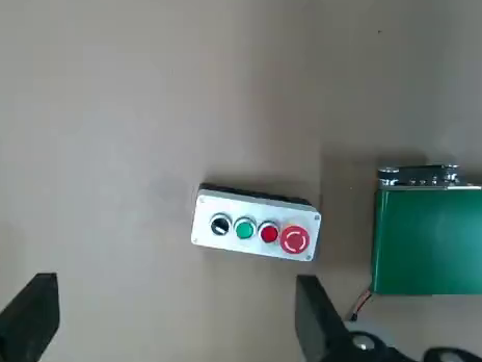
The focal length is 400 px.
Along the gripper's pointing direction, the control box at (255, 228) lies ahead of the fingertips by 37.6 cm.
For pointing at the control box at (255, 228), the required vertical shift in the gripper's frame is down.
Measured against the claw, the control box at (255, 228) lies right.
